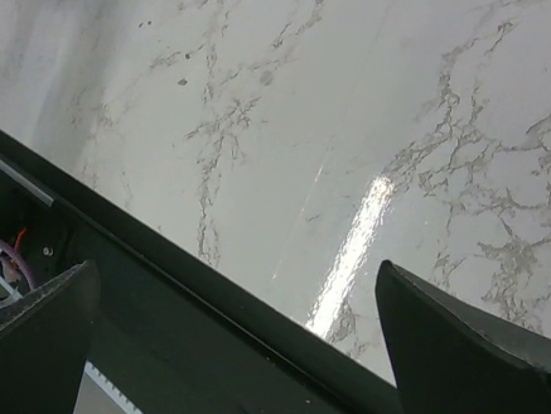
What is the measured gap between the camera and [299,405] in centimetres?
37.3

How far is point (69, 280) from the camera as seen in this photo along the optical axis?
124mm

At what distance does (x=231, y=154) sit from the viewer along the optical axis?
0.430 metres

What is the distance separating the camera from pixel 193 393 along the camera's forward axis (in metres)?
0.417

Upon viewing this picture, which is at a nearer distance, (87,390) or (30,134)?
(87,390)

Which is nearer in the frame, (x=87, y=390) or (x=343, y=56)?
(x=343, y=56)

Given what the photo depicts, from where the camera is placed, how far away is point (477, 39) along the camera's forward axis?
343mm

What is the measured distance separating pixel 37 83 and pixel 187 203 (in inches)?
11.32

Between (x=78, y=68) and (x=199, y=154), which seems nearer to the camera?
(x=199, y=154)

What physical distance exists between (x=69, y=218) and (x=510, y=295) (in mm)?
423

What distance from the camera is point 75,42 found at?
552 mm

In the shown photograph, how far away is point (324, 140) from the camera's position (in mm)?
389

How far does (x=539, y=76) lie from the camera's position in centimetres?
32.2

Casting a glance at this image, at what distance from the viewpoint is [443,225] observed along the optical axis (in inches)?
13.40

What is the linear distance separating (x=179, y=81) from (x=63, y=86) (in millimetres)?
177

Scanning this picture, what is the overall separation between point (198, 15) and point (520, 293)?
0.359m

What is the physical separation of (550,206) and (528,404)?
0.273 meters

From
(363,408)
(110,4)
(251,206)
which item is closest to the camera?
(363,408)

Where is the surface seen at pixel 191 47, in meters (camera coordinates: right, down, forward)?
(-0.081, -0.153, 0.466)

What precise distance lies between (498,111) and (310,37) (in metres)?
0.158

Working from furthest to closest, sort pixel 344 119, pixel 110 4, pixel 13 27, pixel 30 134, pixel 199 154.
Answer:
pixel 13 27, pixel 30 134, pixel 110 4, pixel 199 154, pixel 344 119

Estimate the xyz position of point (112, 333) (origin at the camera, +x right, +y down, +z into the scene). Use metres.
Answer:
(-0.158, 0.123, 0.469)

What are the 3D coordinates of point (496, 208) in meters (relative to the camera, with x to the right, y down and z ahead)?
(0.141, 0.001, 0.326)
